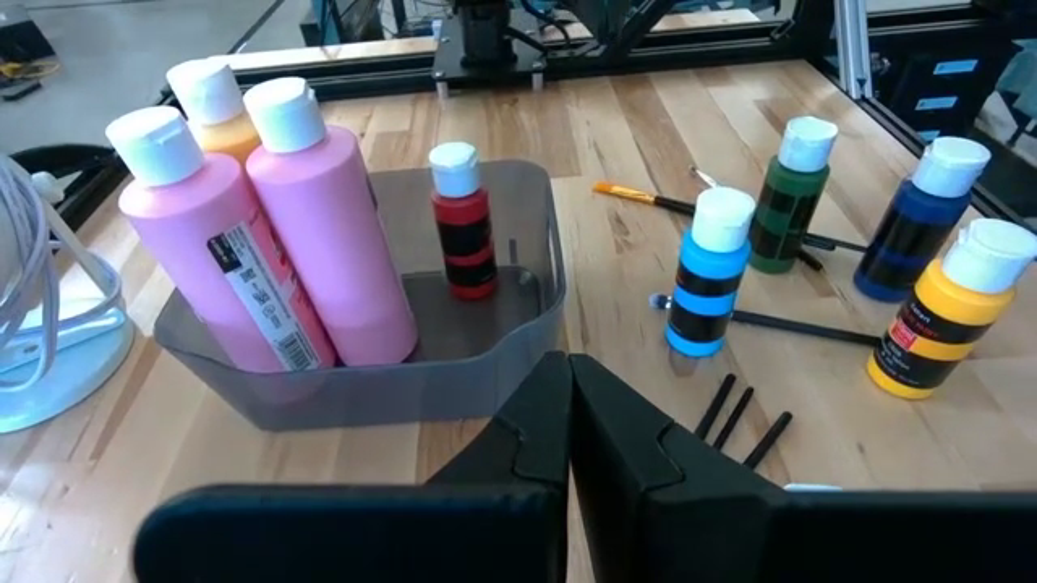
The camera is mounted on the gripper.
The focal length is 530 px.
Let me know whether the blue black-banded bottle near (715, 245) exceeds 7 cm in width. Return a boolean. Answer: false
The small red bottle near (459, 196) less wide than 1.3 cm? Return a boolean. Answer: false
I need to know which of the small red bottle near (459, 196) and the blue black-banded bottle near (715, 245) is farther from the camera. Answer: small red bottle
